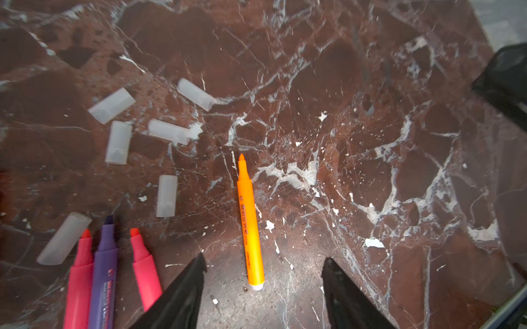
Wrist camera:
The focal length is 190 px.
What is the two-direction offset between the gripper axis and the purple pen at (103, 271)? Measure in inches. left 5.1, then down 2.1
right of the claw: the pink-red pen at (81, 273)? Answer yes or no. no
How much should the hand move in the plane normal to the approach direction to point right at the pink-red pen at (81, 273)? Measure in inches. left 5.6, then down 2.0
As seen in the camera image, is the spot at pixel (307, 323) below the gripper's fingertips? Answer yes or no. yes
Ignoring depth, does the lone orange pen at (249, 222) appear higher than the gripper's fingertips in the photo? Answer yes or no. yes
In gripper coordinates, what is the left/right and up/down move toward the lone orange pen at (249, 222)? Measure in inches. left 0.4, then down 1.7
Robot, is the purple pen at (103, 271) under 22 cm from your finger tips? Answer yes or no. yes
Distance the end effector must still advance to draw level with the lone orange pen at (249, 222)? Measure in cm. 7.8
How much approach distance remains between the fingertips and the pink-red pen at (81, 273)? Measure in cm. 3.5
